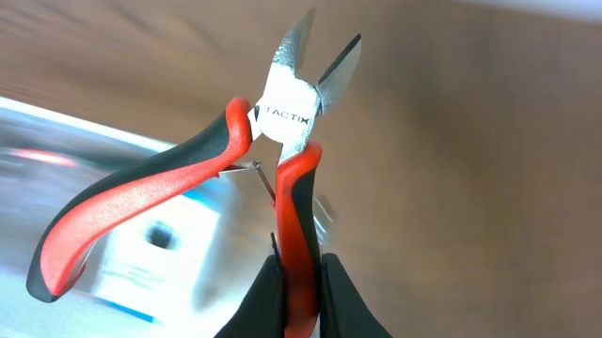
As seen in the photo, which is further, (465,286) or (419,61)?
(419,61)

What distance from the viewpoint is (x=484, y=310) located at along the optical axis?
303 mm

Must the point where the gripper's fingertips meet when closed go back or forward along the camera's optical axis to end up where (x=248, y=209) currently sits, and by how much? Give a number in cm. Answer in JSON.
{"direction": "forward", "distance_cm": 23.7}

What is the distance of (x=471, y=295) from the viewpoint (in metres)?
0.30

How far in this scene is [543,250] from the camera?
1.012 ft

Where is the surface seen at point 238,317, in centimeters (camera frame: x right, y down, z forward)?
(-1.2, 3.1, 6.2)

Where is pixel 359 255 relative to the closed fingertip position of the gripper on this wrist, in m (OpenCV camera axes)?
(0.064, 0.057, 0.223)

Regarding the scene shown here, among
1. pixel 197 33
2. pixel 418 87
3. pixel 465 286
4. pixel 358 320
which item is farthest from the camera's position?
pixel 197 33

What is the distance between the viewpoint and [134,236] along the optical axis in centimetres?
33.4

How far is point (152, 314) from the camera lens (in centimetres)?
32.0

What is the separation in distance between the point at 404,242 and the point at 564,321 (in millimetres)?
168

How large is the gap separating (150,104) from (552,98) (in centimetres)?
45.3

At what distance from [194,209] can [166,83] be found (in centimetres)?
15.5

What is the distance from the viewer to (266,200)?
33.2 cm

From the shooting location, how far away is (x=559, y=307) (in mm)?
299

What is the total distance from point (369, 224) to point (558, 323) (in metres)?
0.20

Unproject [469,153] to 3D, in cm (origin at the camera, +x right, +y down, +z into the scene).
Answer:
(18.5, -1.5, 32.8)

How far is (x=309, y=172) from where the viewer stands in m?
0.09

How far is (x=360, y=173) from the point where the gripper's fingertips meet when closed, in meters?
0.25

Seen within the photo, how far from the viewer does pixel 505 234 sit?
0.31m

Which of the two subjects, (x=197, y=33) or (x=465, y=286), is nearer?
(x=465, y=286)

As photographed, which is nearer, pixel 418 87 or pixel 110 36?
pixel 418 87

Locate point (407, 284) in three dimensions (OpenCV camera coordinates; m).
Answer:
(0.112, 0.119, 0.311)

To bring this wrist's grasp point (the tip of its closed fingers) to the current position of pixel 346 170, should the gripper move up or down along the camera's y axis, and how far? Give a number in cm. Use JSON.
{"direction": "up", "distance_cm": 3.2}

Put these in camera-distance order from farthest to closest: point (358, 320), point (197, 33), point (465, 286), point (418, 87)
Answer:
point (197, 33), point (418, 87), point (465, 286), point (358, 320)

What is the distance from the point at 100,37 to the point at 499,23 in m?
0.48

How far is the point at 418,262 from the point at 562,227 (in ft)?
0.50
